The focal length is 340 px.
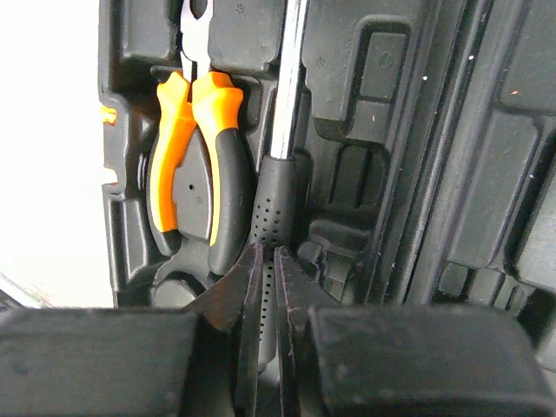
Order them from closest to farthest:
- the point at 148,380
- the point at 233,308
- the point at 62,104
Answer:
1. the point at 148,380
2. the point at 233,308
3. the point at 62,104

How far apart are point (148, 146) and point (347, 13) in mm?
108

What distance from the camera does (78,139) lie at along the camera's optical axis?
0.745ft

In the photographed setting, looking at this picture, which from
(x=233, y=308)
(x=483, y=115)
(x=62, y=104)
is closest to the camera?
(x=233, y=308)

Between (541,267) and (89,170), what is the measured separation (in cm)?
24.8

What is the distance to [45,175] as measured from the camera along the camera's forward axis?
0.829 feet

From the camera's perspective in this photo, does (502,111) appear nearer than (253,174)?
Yes

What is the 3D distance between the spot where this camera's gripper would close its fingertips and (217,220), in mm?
28

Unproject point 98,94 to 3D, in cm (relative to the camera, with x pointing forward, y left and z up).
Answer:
(16.4, 8.5, 5.7)

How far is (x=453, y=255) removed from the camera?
0.386 feet

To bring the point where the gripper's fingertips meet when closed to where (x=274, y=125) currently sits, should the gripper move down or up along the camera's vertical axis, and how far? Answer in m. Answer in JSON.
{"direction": "up", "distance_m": 0.053}

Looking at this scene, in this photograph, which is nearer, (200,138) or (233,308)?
(233,308)

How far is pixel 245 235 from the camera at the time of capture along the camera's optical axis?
0.161 meters

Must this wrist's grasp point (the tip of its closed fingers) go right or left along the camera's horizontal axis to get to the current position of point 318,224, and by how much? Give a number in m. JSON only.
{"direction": "right", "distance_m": 0.021}

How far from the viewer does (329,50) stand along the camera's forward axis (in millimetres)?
119

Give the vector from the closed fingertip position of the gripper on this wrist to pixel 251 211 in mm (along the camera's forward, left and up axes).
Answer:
(9, 8, 18)

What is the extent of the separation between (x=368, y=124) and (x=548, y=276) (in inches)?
2.99

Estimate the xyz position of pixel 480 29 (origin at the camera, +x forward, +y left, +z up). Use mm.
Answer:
(96, -59, 52)

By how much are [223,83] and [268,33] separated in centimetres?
3.0

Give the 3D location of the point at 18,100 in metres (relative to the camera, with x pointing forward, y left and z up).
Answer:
(0.246, 0.185, 0.082)

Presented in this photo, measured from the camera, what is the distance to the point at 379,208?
123 millimetres

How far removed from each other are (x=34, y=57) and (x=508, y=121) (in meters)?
0.275

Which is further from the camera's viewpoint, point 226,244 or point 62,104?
point 62,104

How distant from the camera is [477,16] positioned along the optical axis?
0.095 meters

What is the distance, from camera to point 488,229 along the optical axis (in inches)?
4.40

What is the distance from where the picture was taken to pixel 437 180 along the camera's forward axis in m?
0.111
